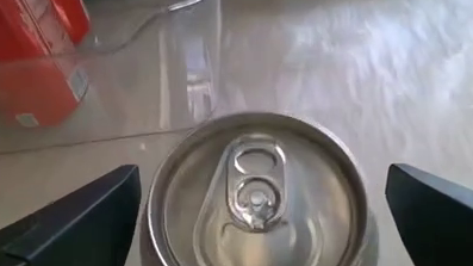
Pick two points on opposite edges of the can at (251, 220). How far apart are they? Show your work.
Actual span ≈ 5.6 cm
Opposite edges: (145, 220), (373, 220)
Span in pixels = 373 - 145 = 228 px
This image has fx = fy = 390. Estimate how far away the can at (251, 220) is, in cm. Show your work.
Depth = focal length × actual span / span in pixels = 390 × 5.6 / 228 = 9.6 cm
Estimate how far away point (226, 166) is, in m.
0.105
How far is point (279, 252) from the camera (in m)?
0.091
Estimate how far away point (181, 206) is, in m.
0.099
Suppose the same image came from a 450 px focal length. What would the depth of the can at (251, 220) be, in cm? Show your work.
Depth = focal length × actual span / span in pixels = 450 × 5.6 / 228 = 11.1 cm
